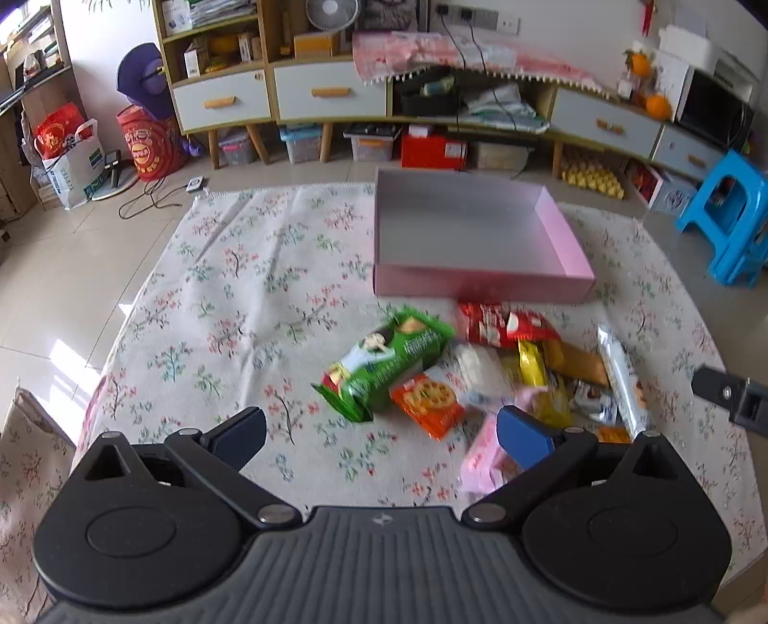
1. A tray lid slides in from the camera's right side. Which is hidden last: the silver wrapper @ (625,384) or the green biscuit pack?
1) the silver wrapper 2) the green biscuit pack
2) the green biscuit pack
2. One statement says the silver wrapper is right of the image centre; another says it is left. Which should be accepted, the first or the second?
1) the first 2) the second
1) the first
